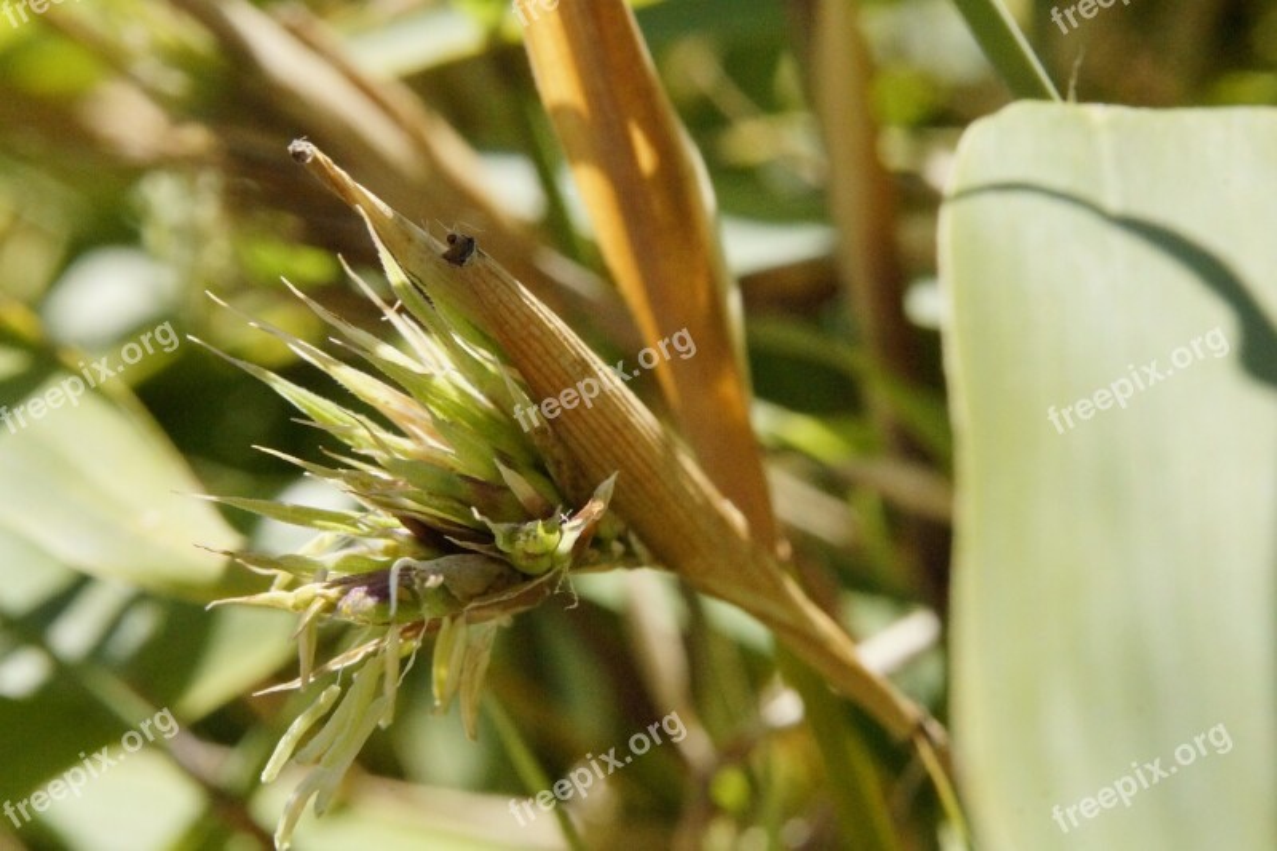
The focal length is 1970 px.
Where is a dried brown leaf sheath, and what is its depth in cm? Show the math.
Location: (629, 454)
Edge pixels: (304, 142), (907, 732)
Apparent size = √((907 − 304)² + (732 − 142)²) = 844 px
Actual size ≈ 9.0 cm
Distance from the camera = focal length × actual size ÷ apparent size = 1970 × 9.0 ÷ 844 = 21.0 cm
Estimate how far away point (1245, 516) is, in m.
0.189
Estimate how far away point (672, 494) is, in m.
0.212
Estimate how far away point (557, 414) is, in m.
0.204
